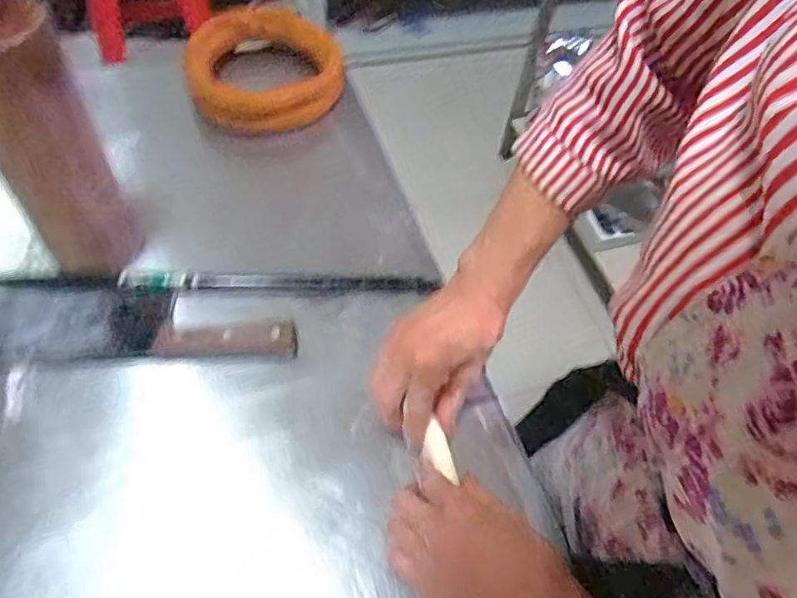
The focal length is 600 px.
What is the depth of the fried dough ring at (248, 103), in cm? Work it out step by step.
Edge pixels: (183, 69), (345, 69)
Real span ~ 19.5 cm
Span in pixels = 345 - 183 = 162 px
Distance from the camera = focal length * real span / span in pixels = 600 * 19.5 / 162 = 72.2 cm
